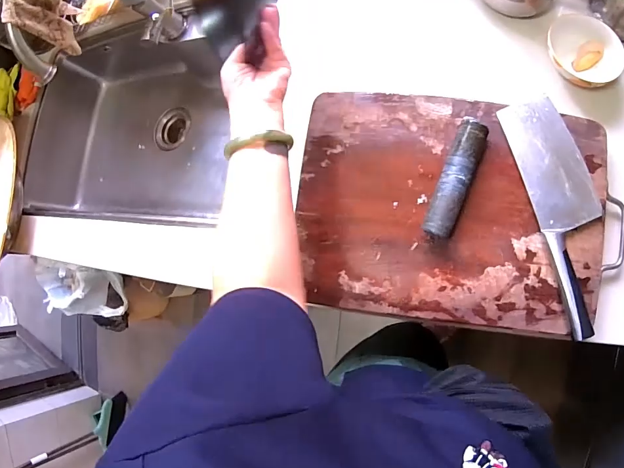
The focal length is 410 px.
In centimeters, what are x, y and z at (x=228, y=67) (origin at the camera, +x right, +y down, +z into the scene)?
(-9.8, -18.6, 42.2)

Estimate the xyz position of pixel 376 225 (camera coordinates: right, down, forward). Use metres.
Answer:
(0.078, -0.011, 0.493)

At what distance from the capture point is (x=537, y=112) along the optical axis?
0.438 meters

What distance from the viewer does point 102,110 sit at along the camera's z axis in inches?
41.04

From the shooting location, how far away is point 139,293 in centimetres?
128.9

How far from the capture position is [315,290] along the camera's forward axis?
50.6 centimetres

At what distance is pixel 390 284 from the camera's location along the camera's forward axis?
481 millimetres

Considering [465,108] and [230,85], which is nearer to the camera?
[230,85]

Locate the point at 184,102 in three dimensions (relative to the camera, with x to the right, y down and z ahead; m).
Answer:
(-0.323, -0.329, 0.942)

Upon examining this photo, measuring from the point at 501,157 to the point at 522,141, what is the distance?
3.4cm

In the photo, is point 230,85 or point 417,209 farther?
point 417,209

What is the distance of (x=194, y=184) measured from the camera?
888mm

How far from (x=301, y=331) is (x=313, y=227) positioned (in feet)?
0.751

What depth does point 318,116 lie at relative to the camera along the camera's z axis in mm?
534

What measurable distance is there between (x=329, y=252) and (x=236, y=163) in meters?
0.172

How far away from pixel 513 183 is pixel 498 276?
116mm

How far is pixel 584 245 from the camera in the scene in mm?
405

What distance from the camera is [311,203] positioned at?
0.522m

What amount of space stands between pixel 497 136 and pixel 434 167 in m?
0.091

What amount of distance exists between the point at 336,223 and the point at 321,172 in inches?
2.78
